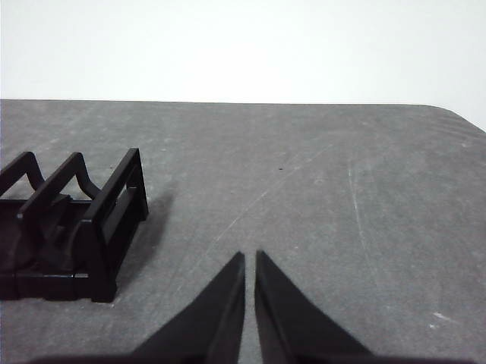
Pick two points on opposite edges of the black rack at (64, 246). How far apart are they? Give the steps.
Actual size ≈ 13.0 cm
Edge pixels: (74, 153), (74, 299)
Size in the image = 299 - 153 = 146 px
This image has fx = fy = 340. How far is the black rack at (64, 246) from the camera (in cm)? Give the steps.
Depth = focal length · actual size / size in the image = 340 · 13.0 / 146 = 30.3 cm
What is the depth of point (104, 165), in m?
0.47
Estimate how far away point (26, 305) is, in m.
0.26
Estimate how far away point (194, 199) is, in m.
0.40
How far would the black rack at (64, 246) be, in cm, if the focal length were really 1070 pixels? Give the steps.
Depth = focal length · actual size / size in the image = 1070 · 13.0 / 146 = 95.3 cm
